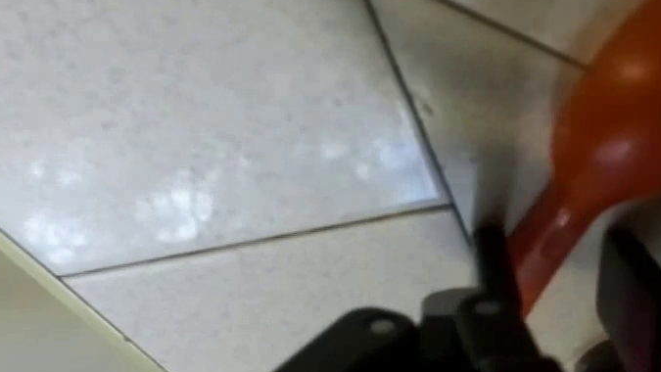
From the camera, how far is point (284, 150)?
about 6.0 inches
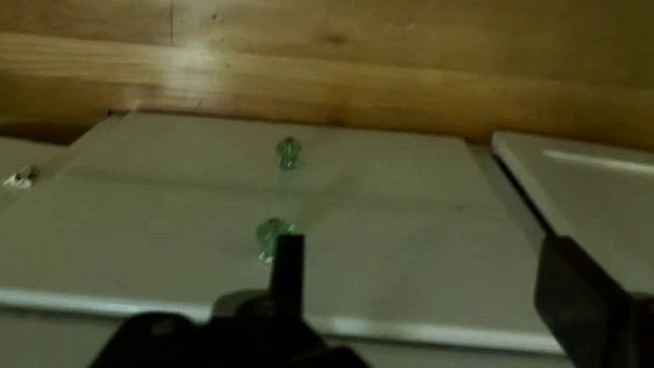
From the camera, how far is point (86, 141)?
about 28.9 inches
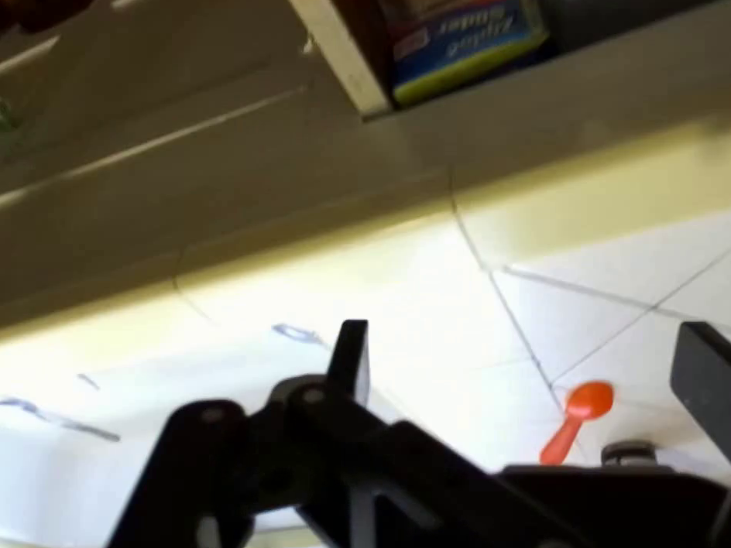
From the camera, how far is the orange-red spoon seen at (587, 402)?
about 15.7 inches
